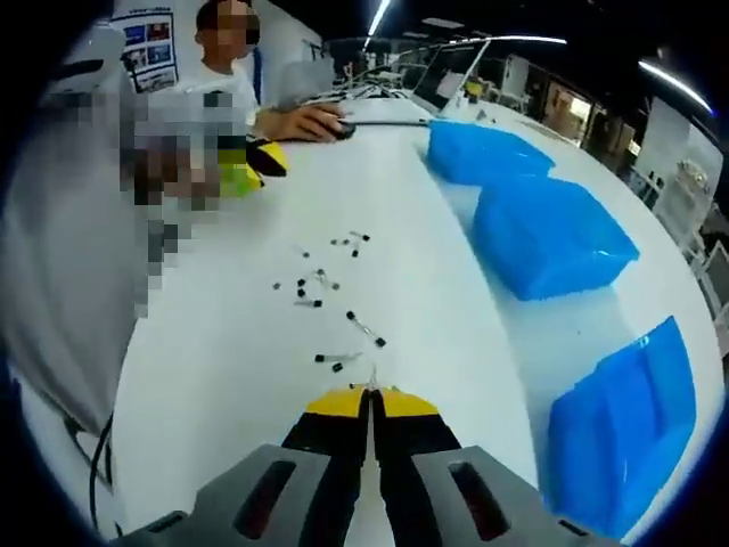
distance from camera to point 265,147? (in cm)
About 18.8 centimeters
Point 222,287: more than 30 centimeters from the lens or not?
Nope
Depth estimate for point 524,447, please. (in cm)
About 9.2 centimeters
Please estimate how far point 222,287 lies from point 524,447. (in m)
About 0.244 meters
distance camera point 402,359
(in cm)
About 13.5 centimeters
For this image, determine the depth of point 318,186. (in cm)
About 26.7 centimeters
